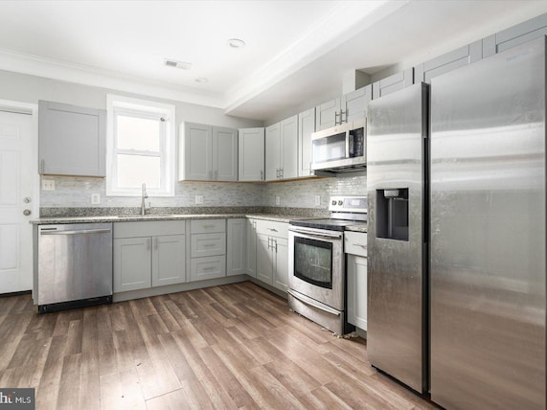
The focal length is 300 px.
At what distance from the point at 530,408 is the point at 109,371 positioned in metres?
2.31

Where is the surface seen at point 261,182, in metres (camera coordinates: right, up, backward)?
(-0.20, 0.36, -4.86)

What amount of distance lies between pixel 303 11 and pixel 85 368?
3.18m

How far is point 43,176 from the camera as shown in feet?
11.7

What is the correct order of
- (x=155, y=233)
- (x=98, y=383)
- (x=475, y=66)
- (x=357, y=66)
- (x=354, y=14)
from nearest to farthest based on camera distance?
(x=475, y=66) < (x=98, y=383) < (x=354, y=14) < (x=357, y=66) < (x=155, y=233)

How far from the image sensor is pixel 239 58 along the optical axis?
3.47 m

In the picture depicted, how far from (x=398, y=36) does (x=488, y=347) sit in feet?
7.69

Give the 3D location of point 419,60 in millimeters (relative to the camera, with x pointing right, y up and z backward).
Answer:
(1361, 1347, -2821)

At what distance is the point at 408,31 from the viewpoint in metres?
2.43

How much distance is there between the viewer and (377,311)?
1996mm

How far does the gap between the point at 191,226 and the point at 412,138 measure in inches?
115

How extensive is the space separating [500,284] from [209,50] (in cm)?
327

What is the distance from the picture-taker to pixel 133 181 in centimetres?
423

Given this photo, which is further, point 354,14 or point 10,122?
point 10,122

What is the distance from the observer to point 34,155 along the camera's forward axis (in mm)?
3594

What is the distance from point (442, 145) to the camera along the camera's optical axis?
5.27ft

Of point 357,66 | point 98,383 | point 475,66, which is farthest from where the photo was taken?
point 357,66

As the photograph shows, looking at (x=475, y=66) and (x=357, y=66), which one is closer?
(x=475, y=66)

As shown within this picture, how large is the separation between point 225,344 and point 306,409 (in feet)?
3.08

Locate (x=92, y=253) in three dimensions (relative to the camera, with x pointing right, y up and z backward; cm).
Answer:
(-195, -52, -327)

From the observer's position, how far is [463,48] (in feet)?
7.10

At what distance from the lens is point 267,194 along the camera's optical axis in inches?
201

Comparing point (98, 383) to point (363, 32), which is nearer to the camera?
point (98, 383)
